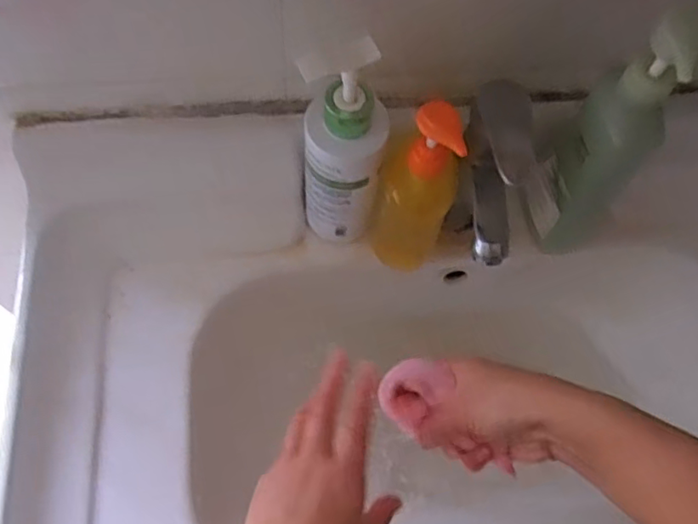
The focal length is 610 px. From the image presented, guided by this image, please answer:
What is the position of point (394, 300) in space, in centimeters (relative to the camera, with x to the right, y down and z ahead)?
(4.7, 4.0, 62.6)

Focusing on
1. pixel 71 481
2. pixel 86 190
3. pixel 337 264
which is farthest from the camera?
pixel 337 264

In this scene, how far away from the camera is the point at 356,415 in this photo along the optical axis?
374 mm

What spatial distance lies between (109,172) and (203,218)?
9.2cm

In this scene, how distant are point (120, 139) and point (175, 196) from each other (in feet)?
0.227

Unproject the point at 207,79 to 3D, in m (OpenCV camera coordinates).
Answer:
(-0.129, -0.166, 0.553)

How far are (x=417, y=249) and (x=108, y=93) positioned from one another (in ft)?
1.047

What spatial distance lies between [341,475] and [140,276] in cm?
29.3

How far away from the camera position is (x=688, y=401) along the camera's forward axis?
580 millimetres

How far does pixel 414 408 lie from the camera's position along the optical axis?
0.419 m

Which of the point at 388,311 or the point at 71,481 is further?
the point at 388,311

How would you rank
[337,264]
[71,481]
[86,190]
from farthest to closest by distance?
[337,264], [86,190], [71,481]

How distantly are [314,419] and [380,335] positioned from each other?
9.84 inches

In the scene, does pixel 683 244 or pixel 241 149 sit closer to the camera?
pixel 241 149

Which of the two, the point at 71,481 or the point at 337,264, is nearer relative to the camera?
the point at 71,481

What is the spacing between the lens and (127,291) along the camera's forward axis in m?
0.547

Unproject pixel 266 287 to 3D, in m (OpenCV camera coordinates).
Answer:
(-0.080, 0.024, 0.589)

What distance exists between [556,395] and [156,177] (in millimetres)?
391

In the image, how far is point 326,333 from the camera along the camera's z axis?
0.606 m

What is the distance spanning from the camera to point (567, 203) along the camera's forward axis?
1.800ft

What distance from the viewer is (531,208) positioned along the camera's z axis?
0.609 metres

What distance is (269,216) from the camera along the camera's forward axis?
583mm

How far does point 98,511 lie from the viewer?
48.6 cm
